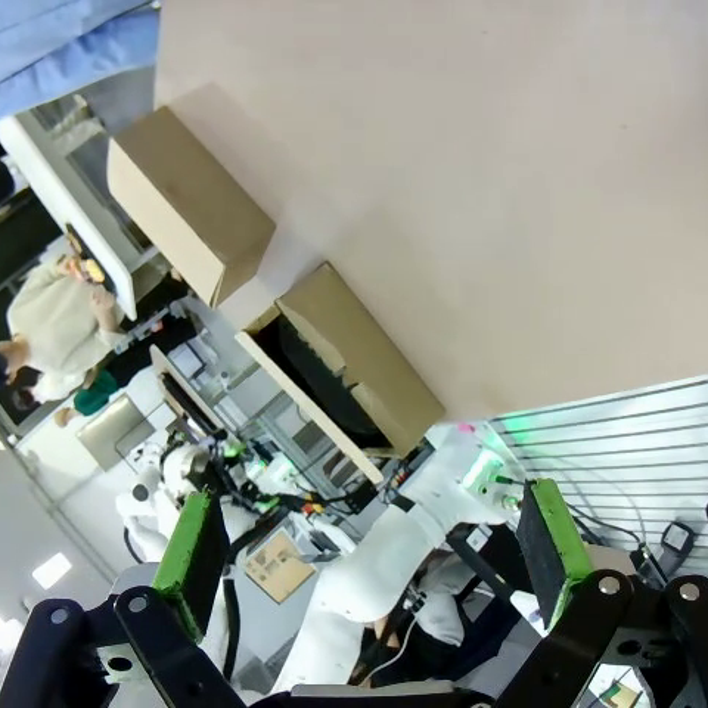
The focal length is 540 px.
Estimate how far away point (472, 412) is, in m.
0.628
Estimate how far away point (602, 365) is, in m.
0.412
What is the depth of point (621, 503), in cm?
74.9
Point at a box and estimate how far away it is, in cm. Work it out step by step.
Location: (319, 342)
Opposite edges: (280, 298), (414, 447)
Size in the image = √((414 − 280)² + (447 − 298)²) = 200 px
Real size ≈ 25.3 cm
Distance = focal length × real size / size in the image = 540 × 25.3 / 200 = 68.3 cm
